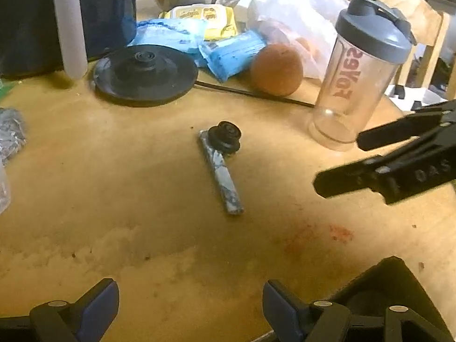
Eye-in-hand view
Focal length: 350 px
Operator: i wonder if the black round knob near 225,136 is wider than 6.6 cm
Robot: no
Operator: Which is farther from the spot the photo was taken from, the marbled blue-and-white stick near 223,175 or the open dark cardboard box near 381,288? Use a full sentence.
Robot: Of the two, the marbled blue-and-white stick near 223,175 and the open dark cardboard box near 381,288, the farther is the marbled blue-and-white stick.
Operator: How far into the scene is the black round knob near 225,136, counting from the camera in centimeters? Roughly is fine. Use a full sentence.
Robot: The depth of the black round knob near 225,136 is 39 cm.
